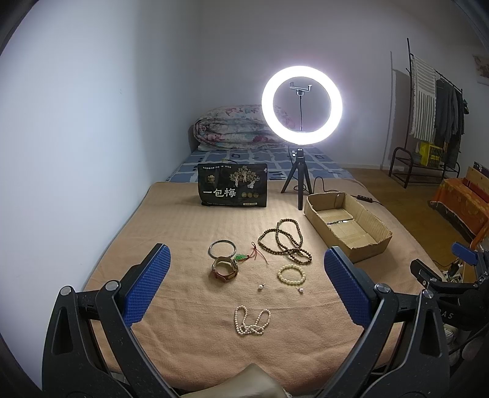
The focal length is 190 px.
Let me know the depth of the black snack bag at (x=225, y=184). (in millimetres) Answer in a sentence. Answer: Relative to the camera, the black snack bag at (x=225, y=184) sits at a depth of 629 millimetres.
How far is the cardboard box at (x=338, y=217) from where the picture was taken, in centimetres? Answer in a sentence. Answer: Seen from the camera, the cardboard box at (x=338, y=217) lies at a depth of 56.0 centimetres.
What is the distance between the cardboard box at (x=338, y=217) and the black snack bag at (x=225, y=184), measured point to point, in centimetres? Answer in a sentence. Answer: In the real scene, the cardboard box at (x=338, y=217) and the black snack bag at (x=225, y=184) are separated by 39.5 centimetres, point to point.
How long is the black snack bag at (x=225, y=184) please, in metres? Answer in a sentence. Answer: In the real world, the longest dimension of the black snack bag at (x=225, y=184) is about 0.233 metres.
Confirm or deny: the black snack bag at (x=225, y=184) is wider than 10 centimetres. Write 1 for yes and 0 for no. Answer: 1
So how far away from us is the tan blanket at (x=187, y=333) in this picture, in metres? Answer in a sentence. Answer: The tan blanket at (x=187, y=333) appears at a camera distance of 0.259 metres.
